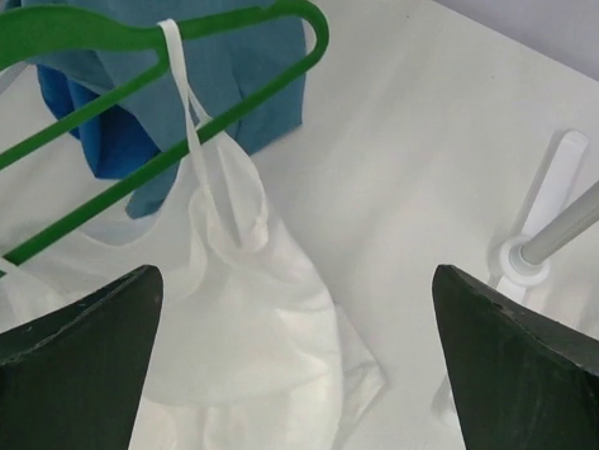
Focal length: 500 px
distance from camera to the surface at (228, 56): 0.548 m.
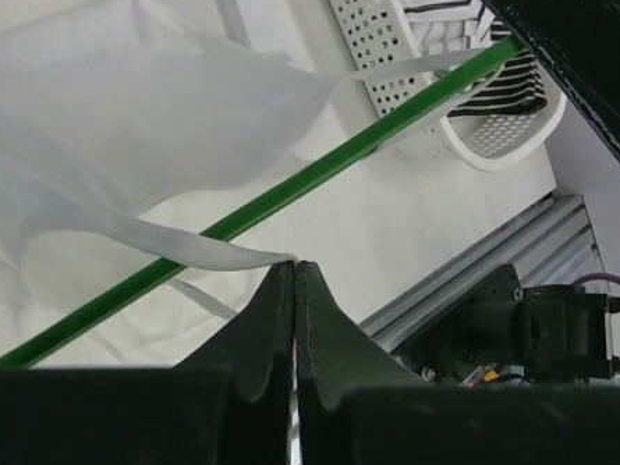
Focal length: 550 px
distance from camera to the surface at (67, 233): 0.331 m.
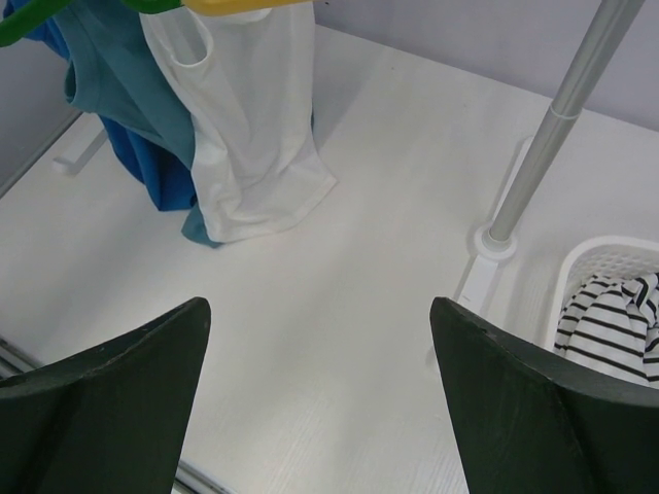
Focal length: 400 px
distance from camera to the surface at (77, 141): 0.635 m.
